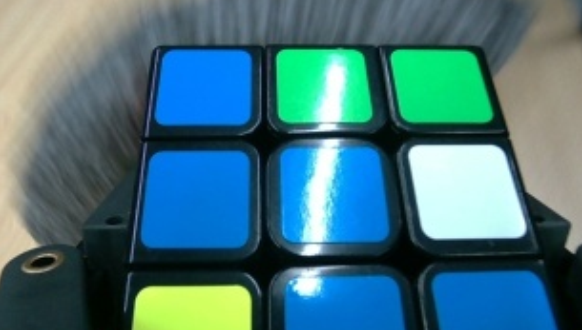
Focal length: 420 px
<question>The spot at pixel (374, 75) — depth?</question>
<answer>The spot at pixel (374, 75) sits about 85 millimetres away.</answer>
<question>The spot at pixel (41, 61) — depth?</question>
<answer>It's roughly 376 millimetres from the lens.</answer>
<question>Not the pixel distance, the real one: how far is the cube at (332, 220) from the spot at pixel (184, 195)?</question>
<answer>approx 26 millimetres</answer>
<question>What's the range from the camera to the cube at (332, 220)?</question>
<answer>Its depth is about 71 millimetres.</answer>
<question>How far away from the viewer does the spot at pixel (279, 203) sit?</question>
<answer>That's 72 millimetres.</answer>
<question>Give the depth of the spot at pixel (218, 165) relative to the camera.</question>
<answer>75 millimetres, roughly.</answer>
